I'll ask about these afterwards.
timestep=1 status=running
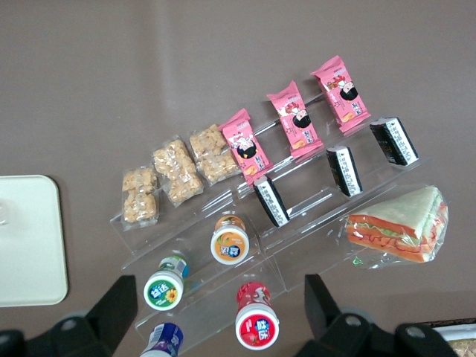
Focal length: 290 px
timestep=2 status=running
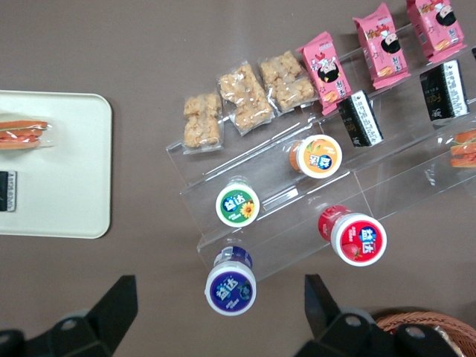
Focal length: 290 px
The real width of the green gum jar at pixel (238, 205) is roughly 5.6 cm.
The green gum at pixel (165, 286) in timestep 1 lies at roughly 41.4 cm from the camera.
